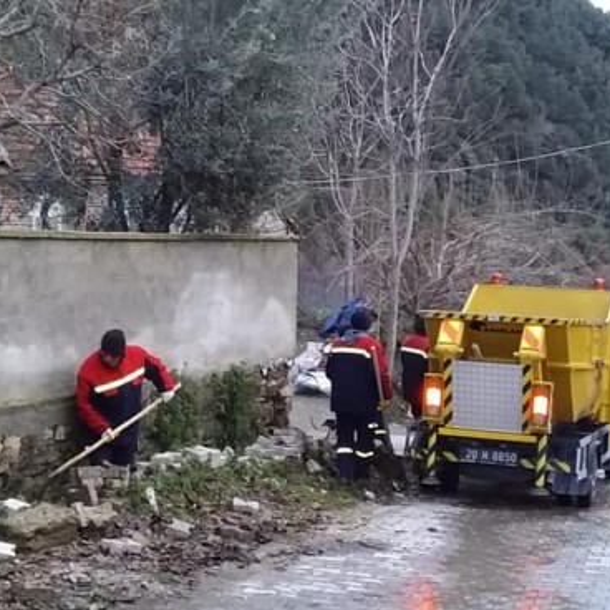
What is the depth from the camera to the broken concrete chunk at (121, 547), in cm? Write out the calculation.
Edges: (99, 547), (143, 545)
Actual size across the line of sight ~ 30.5 cm
Size in pixels = sqrt((143 - 99)**2 + (547 - 545)**2) = 44 px
Focal length ~ 1260 px
Depth = focal length * actual size / size in pixels = 1260 * 30.5 / 44 = 873.4 cm
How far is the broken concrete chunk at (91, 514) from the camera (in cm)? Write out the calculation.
Edges: (75, 515), (117, 516)
Actual size across the line of sight ~ 30.3 cm
Size in pixels = sqrt((117 - 75)**2 + (516 - 515)**2) = 42 px
Depth = focal length * actual size / size in pixels = 1260 * 30.3 / 42 = 909.0 cm
